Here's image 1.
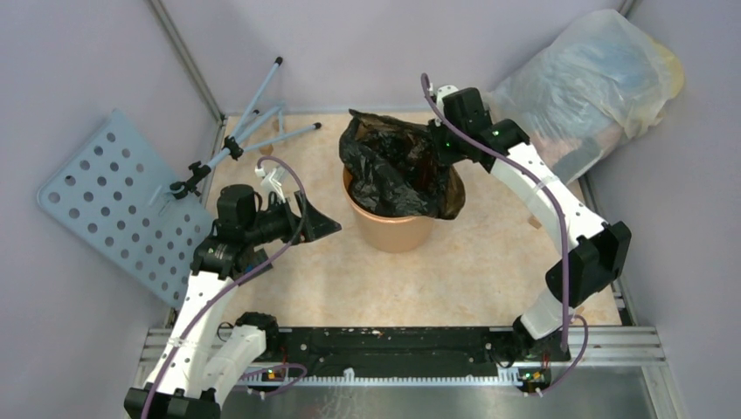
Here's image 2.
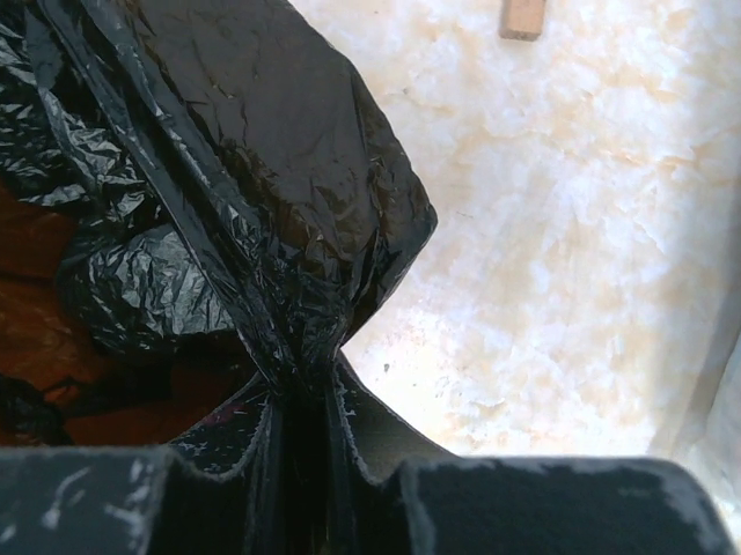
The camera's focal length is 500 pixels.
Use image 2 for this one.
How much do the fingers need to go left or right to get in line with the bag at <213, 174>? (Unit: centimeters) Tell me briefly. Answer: Should be 1.9 centimetres to the left.
